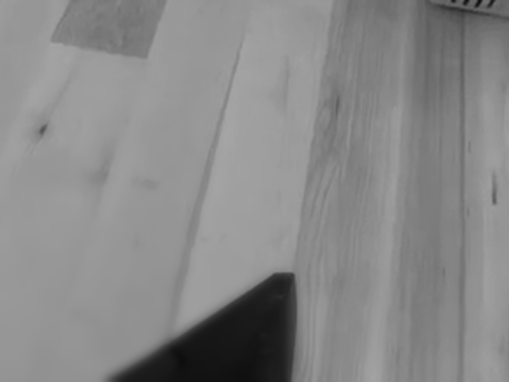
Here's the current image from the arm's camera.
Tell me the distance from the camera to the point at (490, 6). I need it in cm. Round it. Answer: 31 centimetres
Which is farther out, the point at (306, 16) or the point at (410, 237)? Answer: the point at (306, 16)
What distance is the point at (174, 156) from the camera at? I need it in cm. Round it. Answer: 28 centimetres
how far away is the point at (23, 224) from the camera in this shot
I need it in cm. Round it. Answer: 26 centimetres
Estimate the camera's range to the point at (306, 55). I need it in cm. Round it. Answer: 30 centimetres
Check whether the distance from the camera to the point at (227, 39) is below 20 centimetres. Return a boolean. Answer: false
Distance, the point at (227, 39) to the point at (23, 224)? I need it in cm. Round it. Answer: 13 centimetres
